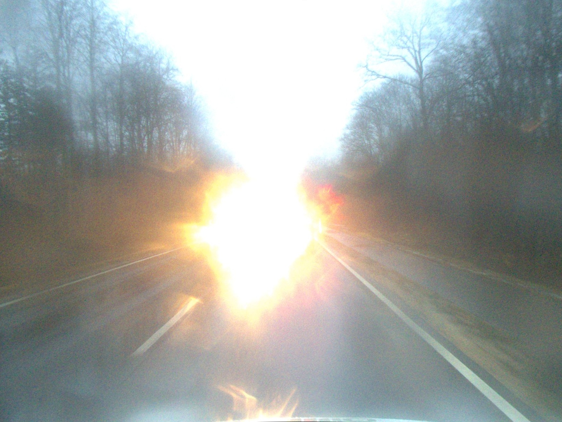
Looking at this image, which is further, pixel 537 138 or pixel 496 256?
pixel 537 138

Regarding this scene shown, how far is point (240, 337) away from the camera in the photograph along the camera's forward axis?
712cm

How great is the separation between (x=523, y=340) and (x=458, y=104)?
20.2 metres

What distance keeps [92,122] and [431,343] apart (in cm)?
3872

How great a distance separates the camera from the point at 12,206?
22.2m

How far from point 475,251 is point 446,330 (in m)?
23.8

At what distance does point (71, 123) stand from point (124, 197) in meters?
7.09

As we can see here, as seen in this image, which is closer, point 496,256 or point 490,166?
point 496,256

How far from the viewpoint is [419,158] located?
154 feet

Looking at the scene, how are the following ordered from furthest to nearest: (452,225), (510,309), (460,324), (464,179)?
(452,225) > (464,179) > (510,309) > (460,324)

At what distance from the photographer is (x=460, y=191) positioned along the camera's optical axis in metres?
31.7

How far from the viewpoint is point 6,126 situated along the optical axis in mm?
24309

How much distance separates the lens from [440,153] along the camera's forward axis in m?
35.3

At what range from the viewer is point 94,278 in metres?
14.6

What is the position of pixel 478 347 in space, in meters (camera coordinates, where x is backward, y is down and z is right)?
(-6.76, 1.57, 2.38)

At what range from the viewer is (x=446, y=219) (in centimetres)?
3270

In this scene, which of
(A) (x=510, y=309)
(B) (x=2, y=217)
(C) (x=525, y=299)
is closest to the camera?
(A) (x=510, y=309)

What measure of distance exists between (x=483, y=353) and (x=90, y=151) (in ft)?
129

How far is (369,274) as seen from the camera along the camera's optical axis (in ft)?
49.6

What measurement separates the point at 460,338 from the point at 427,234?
36261mm

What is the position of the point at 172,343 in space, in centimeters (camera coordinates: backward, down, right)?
(-669, 147, -126)

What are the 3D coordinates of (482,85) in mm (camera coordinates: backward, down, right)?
(-25776, -5507, 9283)

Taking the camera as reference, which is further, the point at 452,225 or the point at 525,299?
the point at 452,225
